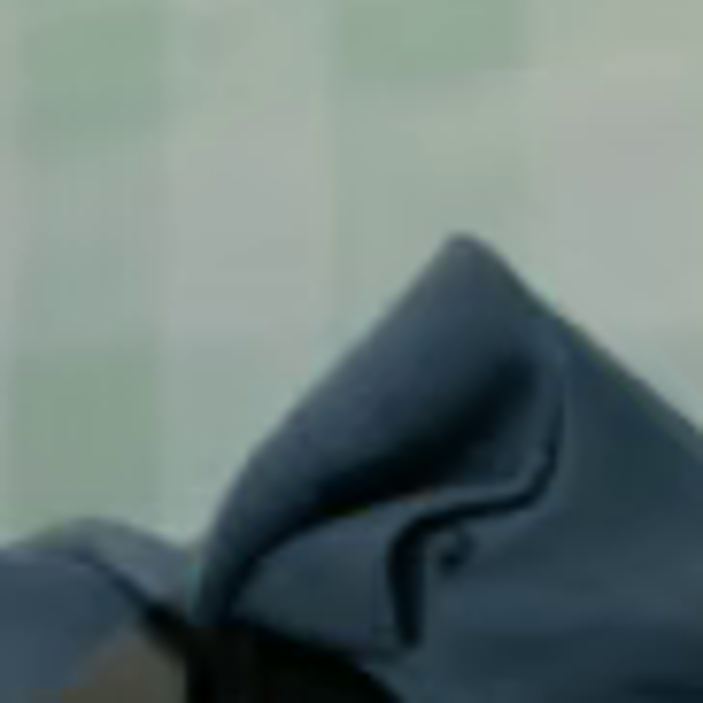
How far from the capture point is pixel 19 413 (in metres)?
0.354

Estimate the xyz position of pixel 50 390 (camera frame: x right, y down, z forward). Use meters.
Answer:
(-0.060, 0.008, 0.349)

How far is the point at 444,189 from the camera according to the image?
0.977 ft

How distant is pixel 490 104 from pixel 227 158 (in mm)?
56

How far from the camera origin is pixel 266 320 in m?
0.319

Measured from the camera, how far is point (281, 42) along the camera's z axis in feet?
1.046

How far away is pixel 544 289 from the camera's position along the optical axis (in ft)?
0.938

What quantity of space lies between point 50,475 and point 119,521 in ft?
0.068

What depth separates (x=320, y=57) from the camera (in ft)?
1.029

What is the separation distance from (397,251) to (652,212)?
1.85 inches

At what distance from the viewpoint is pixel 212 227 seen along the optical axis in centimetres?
32.7

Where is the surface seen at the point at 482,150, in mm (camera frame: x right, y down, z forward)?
(22, -33, 294)

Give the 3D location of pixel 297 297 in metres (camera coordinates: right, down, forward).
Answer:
(-0.010, -0.010, 0.315)

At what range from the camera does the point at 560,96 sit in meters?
0.286

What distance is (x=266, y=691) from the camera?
161mm

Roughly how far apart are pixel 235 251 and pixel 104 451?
4.9 centimetres

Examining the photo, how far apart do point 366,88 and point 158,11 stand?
5.3 cm

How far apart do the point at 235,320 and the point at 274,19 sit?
55mm
